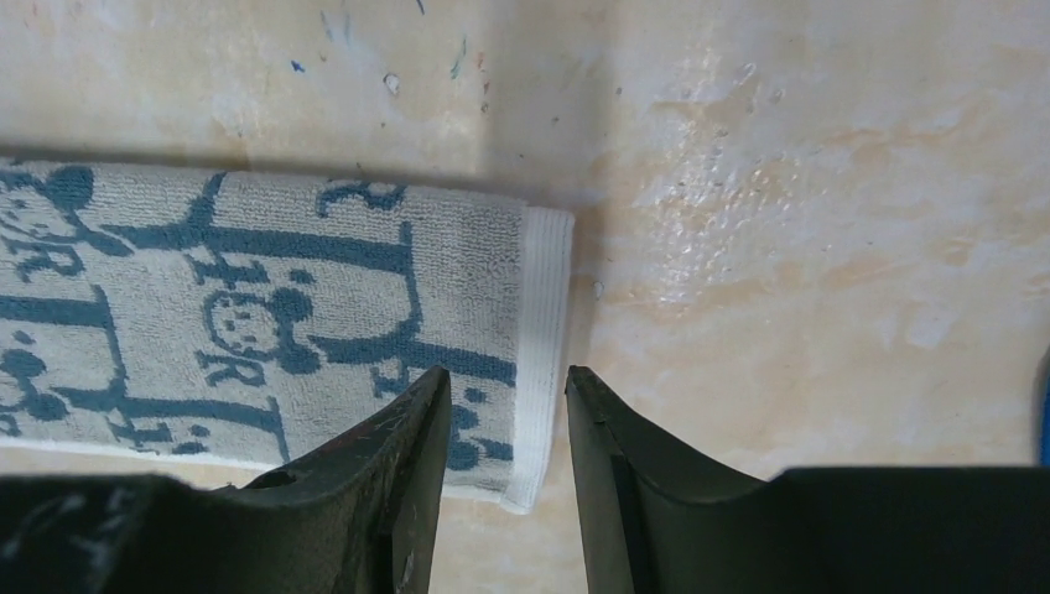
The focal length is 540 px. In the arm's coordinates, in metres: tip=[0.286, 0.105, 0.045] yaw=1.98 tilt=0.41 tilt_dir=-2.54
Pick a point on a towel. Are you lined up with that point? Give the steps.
Towel: at (234, 303)
Going straight down, the gripper lands at: (518, 332)
Offset right in the image ≈ -0.092 m
Offset up in the image ≈ 0.007 m
Image right, in the arm's axes = (cos(yaw), sin(yaw)) = (cos(1.98), sin(1.98)) = (-0.398, 0.917)
Image up, in the arm's axes = (-sin(yaw), cos(yaw)) = (-0.917, -0.398)
Move = offset right · image right + offset up · image up = -0.092 · (-0.398, 0.917) + 0.007 · (-0.917, -0.398) = (0.030, -0.087) m
Goal = tip + move = (0.286, 0.105) + (0.030, -0.087) = (0.316, 0.018) m
Distance to move = √(0.030² + (-0.087)²) = 0.092 m
Lined up (within 0.02 m)? 0.092 ≥ 0.02, so no
